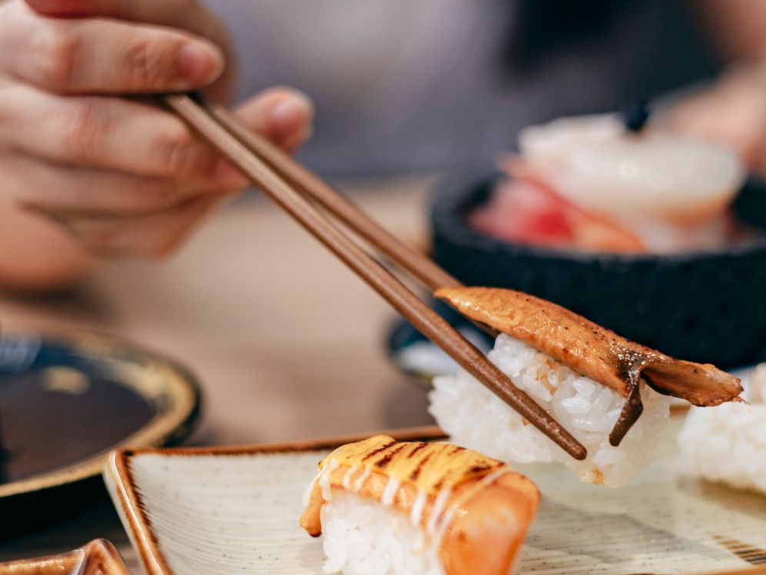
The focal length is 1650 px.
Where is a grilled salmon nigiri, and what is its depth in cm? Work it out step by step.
Location: (420, 518)
Endpoints: (306, 500), (524, 532)
Apparent size = sqrt((524 - 306)^2 + (532 - 500)^2) = 220 px
Real size ≈ 5.2 cm
Depth = focal length * real size / apparent size = 1650 * 5.2 / 220 = 39.0 cm
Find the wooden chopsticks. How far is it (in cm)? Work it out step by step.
Location: (343, 246)
Endpoints: (172, 93), (585, 454)
Apparent size = sqrt((585 - 172)^2 + (454 - 93)^2) = 549 px
Real size ≈ 15.1 cm
Depth = focal length * real size / apparent size = 1650 * 15.1 / 549 = 45.4 cm
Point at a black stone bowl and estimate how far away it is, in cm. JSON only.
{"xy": [661, 287], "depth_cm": 47.4}
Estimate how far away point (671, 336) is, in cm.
48.3
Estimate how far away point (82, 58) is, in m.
0.473
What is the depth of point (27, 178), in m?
0.520
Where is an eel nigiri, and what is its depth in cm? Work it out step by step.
Location: (568, 387)
Endpoints: (435, 380), (737, 397)
Apparent size = sqrt((737 - 435)^2 + (397 - 380)^2) = 302 px
Real size ≈ 7.6 cm
Depth = focal length * real size / apparent size = 1650 * 7.6 / 302 = 41.5 cm
